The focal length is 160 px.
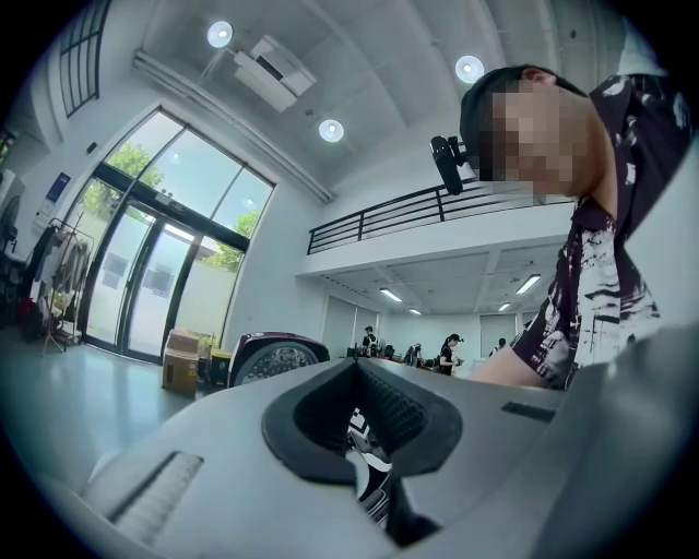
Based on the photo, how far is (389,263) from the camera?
2.599 m

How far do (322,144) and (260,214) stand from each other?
2.620 metres

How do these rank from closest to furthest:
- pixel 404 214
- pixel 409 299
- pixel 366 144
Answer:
pixel 404 214, pixel 366 144, pixel 409 299

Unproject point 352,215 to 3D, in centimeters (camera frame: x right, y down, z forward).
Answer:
(1.9, -135.7, 351.7)

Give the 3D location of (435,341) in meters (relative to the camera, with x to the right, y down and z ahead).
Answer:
(3.426, 2.634, 6.085)

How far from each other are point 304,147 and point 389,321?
24.383 feet

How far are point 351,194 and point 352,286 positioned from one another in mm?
2580

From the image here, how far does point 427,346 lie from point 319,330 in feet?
15.330

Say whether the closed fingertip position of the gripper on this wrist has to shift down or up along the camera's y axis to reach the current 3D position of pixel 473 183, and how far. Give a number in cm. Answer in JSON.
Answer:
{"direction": "up", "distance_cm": 161.9}

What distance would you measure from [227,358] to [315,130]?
17.789 ft

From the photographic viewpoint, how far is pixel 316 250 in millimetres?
4080

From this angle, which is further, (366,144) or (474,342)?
(474,342)

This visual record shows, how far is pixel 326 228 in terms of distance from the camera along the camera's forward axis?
410.0 cm

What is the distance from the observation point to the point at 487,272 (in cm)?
257.6

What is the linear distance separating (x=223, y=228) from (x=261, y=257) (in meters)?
0.978

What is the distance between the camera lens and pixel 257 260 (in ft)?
10.341

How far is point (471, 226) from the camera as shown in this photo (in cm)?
186.7

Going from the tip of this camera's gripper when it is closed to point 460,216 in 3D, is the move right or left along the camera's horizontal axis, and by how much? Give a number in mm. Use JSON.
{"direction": "right", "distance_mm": 1710}

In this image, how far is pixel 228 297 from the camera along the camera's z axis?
110.48 inches

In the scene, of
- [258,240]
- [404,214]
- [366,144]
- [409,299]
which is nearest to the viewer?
[404,214]

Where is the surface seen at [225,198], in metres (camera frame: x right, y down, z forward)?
(-2.669, -1.677, 2.813)

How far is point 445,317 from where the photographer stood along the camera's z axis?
6.175 m

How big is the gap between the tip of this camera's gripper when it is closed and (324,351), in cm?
37.7

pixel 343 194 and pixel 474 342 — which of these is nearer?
pixel 343 194

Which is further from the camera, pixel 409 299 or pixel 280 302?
pixel 409 299

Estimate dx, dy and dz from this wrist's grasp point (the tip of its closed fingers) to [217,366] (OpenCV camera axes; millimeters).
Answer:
(-2090, 1346, 1866)

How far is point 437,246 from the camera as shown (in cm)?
208.6
